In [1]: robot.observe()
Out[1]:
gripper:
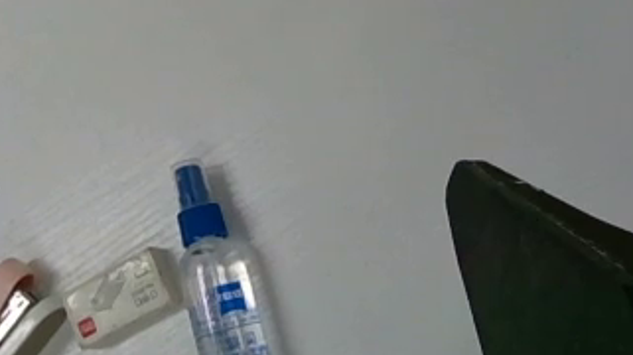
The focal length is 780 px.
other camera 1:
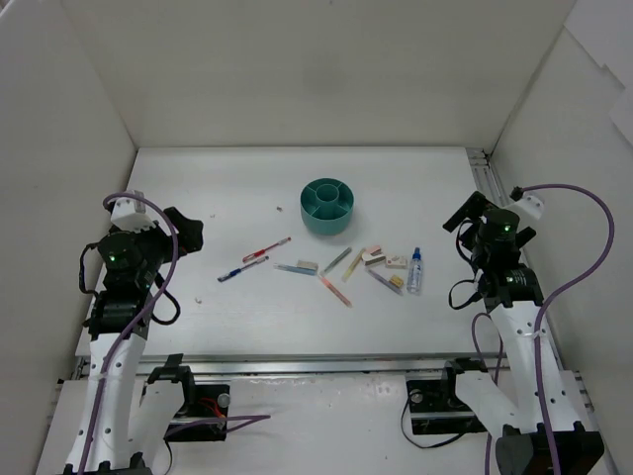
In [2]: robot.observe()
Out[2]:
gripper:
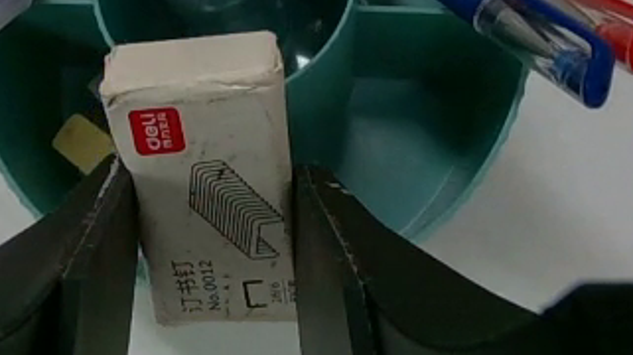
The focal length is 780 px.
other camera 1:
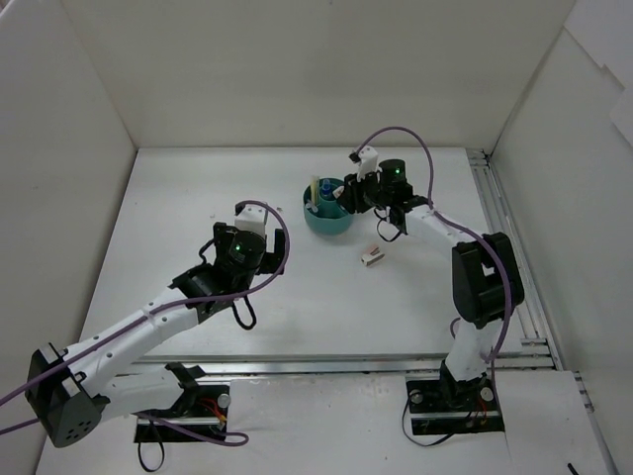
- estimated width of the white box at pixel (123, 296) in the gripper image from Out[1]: 33 millimeters.
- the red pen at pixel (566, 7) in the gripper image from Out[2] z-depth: 165 millimeters.
